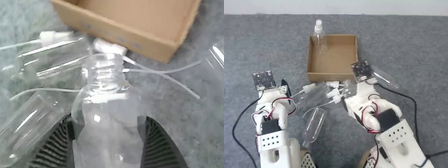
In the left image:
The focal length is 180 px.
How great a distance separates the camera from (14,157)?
232mm

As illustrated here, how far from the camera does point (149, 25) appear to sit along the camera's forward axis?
10.35 inches

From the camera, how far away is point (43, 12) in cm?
29.4

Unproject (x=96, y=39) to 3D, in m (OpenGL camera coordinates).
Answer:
(-0.020, 0.060, -0.247)

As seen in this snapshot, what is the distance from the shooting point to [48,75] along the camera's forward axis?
0.260m

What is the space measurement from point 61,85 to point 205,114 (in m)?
0.188

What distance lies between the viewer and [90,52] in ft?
0.849

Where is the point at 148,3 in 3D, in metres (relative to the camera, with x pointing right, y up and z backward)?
(0.053, 0.119, -0.274)

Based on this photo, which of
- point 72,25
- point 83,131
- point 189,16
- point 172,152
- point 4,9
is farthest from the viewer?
point 4,9

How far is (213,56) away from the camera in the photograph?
0.241 m

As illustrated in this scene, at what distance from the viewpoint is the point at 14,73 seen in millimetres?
268

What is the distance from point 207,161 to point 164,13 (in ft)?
0.673

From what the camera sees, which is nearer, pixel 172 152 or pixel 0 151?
pixel 172 152

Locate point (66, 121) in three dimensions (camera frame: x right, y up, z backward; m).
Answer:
(-0.029, -0.024, -0.118)

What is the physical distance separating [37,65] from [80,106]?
17.8 centimetres

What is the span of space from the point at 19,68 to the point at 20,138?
0.098 meters

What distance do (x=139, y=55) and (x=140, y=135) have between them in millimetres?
155

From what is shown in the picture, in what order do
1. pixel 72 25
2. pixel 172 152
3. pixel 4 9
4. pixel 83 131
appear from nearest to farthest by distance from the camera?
pixel 172 152 → pixel 83 131 → pixel 72 25 → pixel 4 9

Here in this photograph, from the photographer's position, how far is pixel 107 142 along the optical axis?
0.113 meters

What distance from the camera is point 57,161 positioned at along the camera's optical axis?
0.286ft

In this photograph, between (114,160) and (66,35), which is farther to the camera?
(66,35)

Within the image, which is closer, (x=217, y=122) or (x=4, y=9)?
(x=217, y=122)

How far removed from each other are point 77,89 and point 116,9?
0.132 m
